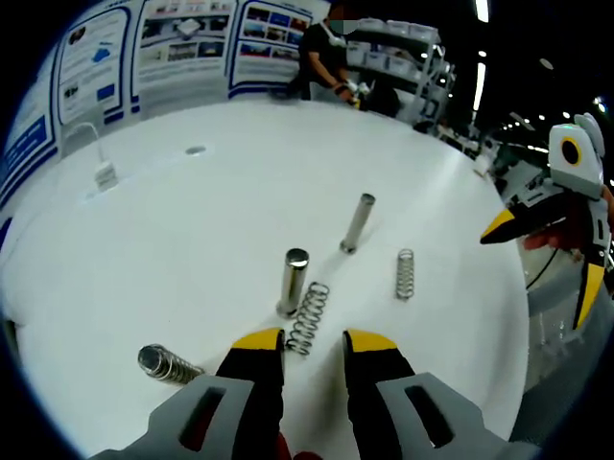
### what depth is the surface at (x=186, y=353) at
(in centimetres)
10 cm, roughly.

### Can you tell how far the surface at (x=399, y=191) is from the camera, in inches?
The surface at (x=399, y=191) sits about 12 in away.

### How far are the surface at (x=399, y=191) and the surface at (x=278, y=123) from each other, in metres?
Just about 0.38 m.

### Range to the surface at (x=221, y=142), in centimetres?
Around 34 cm.

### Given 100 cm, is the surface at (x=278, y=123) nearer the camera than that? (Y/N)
Y

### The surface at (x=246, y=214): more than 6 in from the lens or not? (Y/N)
Y

